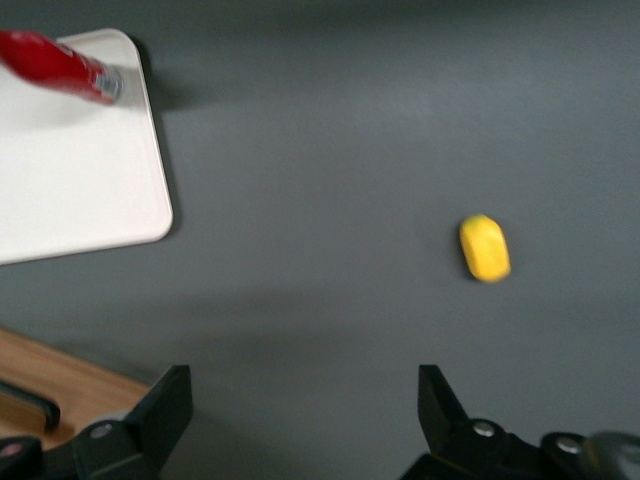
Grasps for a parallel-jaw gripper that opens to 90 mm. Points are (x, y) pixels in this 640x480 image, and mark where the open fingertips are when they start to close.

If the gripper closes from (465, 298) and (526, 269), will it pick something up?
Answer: No

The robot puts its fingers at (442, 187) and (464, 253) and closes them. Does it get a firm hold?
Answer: No

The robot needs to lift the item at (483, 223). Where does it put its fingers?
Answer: [[445, 251], [514, 237]]

